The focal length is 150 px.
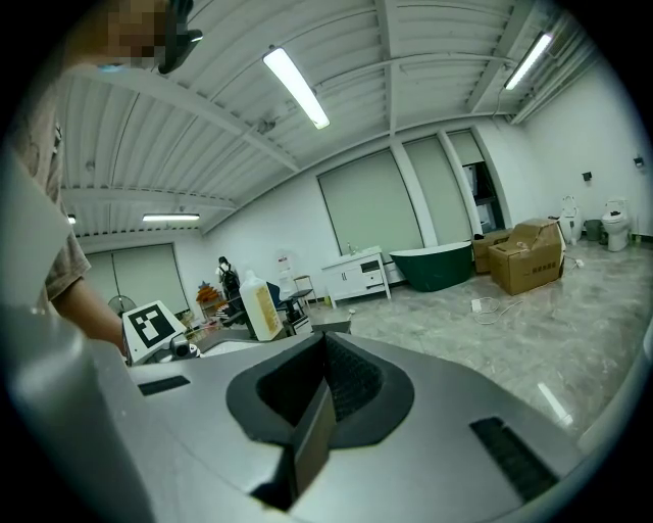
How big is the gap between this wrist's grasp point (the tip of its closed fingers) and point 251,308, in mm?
500

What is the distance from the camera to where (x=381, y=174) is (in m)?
2.67

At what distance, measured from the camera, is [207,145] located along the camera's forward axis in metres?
1.56

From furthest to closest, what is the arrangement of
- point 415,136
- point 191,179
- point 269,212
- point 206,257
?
point 206,257, point 269,212, point 415,136, point 191,179

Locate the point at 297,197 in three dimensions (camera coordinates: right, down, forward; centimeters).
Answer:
(-63.5, -133.1, 320.8)

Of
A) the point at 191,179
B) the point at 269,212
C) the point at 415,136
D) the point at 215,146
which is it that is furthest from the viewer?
the point at 269,212

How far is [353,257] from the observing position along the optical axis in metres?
2.40

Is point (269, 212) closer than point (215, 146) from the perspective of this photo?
No

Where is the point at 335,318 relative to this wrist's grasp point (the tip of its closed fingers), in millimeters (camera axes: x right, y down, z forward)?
(142, 873, 2183)

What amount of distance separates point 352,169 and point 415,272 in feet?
7.49

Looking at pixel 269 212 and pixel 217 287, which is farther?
pixel 217 287

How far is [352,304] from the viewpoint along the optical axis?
2570 mm

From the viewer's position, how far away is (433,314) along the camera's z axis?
148.4 centimetres

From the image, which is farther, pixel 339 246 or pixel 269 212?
pixel 269 212

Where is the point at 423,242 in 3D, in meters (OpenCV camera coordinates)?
(1.756, -0.285, 2.497)

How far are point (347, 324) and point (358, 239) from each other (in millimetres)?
2575

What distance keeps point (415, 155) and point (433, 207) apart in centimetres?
106.8

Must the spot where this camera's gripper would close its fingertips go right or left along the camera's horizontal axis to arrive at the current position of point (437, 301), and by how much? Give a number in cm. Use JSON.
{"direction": "right", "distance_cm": 142.0}

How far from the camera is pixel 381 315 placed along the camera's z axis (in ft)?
6.30

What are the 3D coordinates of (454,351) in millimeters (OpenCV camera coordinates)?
(992, 724, 877)

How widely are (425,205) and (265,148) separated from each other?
110.75 inches

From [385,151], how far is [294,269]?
3.11 metres

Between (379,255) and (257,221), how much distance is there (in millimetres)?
2953

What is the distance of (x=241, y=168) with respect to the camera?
7.970 ft

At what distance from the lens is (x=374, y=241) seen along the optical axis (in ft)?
9.36

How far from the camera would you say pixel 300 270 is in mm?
3336

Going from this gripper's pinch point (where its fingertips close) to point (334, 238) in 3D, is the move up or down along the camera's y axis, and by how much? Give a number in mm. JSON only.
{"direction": "up", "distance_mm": 454}
